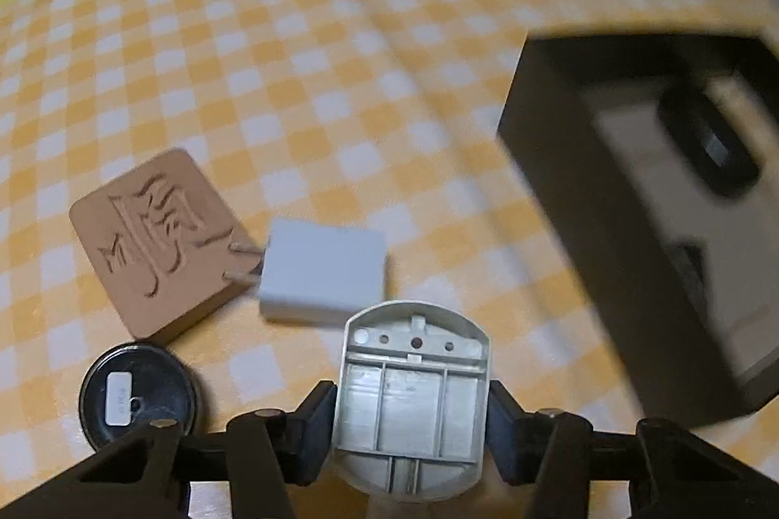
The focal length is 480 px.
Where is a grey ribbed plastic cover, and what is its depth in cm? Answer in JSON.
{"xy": [411, 400], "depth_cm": 13.8}
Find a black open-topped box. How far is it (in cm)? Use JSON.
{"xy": [577, 222], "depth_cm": 20.3}
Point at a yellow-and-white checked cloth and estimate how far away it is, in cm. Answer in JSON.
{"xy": [296, 24], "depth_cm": 26.6}
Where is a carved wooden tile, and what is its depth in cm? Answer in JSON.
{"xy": [160, 238], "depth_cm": 18.0}
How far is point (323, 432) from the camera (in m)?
0.123
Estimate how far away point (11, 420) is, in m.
0.147
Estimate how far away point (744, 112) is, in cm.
25.5
